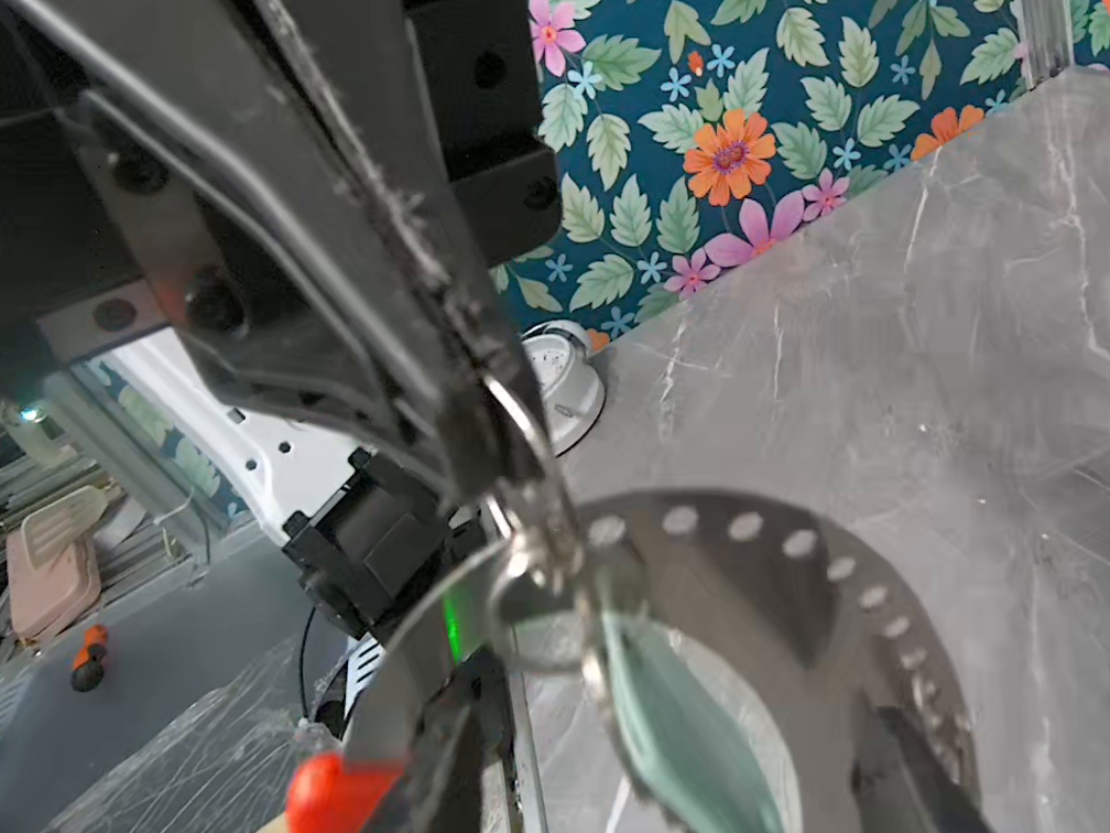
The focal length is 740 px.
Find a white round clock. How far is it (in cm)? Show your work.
Pixel: (564, 380)
Edge pixels: (553, 322), (586, 434)
Size in pixels = sqrt((586 - 553)^2 + (434 - 322)^2) = 117 px
True size ≈ 10.8 cm
Depth = focal length * true size / size in pixels = 740 * 10.8 / 117 = 68.3 cm
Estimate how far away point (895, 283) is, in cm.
62.8
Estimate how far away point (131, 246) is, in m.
0.103
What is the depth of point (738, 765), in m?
0.083
